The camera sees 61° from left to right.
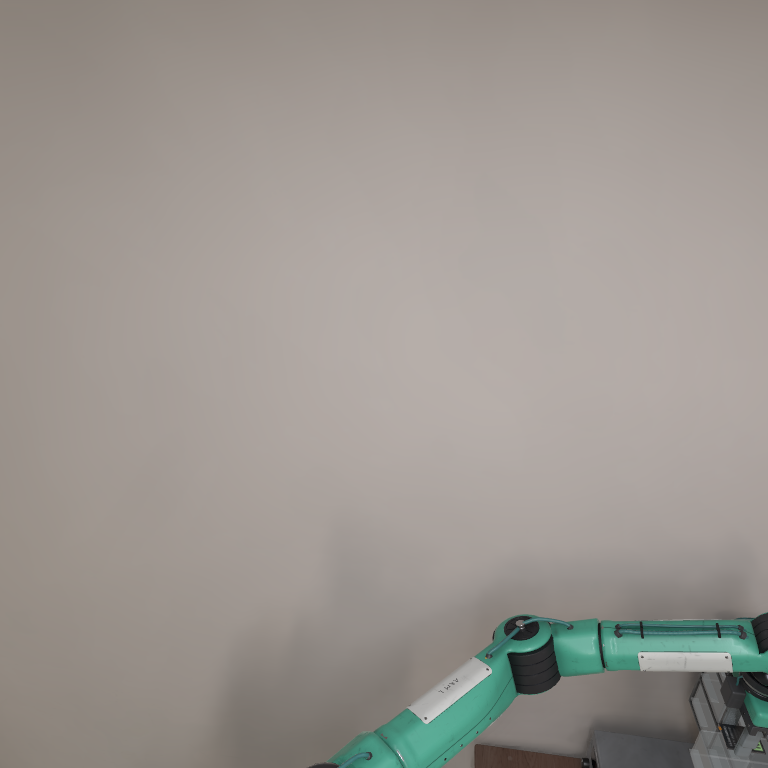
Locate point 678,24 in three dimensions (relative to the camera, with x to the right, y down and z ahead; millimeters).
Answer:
(410, -501, 912)

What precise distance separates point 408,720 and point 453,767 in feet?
3.23

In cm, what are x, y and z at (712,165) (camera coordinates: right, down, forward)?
(49.7, -33.0, 99.1)

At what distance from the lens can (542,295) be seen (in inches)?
43.95

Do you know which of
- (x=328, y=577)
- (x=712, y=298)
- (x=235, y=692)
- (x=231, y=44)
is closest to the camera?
(x=231, y=44)

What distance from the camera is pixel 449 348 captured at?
118.2 centimetres

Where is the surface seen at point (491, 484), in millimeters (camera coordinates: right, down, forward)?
(215, 201, 1310)

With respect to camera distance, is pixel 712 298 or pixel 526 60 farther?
pixel 712 298

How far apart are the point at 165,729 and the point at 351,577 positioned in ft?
2.72

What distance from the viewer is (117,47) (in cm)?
101.1

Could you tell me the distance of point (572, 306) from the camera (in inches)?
44.06

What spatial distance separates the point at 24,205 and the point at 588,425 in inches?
42.82

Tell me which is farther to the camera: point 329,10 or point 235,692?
point 235,692

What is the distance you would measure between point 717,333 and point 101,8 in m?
1.11

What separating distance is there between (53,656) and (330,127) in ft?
5.05

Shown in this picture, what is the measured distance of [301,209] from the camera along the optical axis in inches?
43.14

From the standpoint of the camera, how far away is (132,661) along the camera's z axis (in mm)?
1701

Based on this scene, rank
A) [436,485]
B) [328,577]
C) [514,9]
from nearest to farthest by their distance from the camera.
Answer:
[514,9]
[436,485]
[328,577]

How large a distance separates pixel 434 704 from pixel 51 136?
1.09m

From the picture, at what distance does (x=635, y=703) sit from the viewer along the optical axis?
5.101 ft

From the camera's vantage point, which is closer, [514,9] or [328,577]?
[514,9]

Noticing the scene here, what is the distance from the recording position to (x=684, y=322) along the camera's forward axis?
43.67 inches

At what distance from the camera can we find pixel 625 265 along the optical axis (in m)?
1.08
